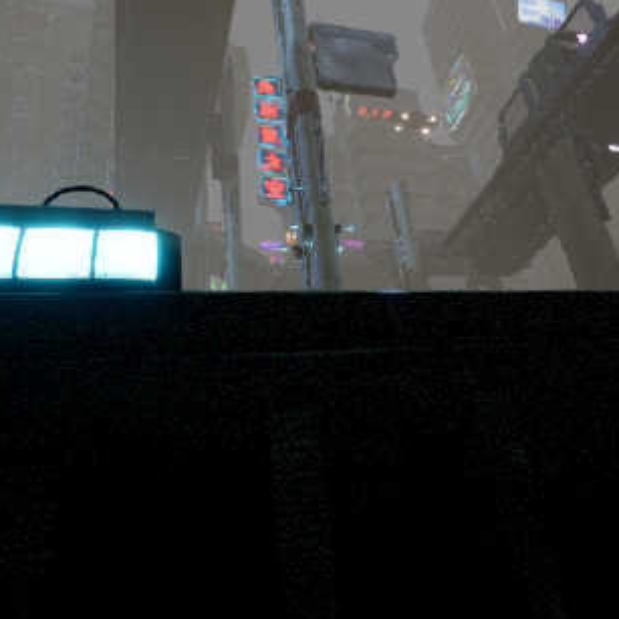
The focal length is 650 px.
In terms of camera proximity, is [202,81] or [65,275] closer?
[65,275]

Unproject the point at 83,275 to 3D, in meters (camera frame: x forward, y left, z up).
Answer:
(2.86, 0.92, 0.17)

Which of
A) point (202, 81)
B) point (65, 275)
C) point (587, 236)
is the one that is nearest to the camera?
point (65, 275)

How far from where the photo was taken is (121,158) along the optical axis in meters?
45.0

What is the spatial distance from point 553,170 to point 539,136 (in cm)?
393

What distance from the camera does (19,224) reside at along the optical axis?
2940 millimetres

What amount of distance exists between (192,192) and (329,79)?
27140mm

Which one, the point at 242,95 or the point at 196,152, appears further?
the point at 242,95

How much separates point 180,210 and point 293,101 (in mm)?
30501

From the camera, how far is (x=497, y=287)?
40.9 m

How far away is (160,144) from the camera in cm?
4330

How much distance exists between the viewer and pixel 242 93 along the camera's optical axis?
78031 millimetres

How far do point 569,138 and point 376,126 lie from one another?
50518 mm

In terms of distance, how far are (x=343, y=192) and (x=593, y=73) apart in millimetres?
48391

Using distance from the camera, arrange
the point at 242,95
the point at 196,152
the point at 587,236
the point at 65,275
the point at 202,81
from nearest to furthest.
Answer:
the point at 65,275 < the point at 587,236 < the point at 202,81 < the point at 196,152 < the point at 242,95

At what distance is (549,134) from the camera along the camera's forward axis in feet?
88.5

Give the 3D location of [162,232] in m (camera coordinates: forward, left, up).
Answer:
(3.08, 0.66, 0.37)

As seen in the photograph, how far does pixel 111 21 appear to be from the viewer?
72799 millimetres

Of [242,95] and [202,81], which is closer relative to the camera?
[202,81]

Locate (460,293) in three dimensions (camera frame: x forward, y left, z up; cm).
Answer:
(331, -80, 9)

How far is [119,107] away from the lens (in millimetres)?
40858

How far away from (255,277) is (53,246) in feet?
180

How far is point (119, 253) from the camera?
115 inches
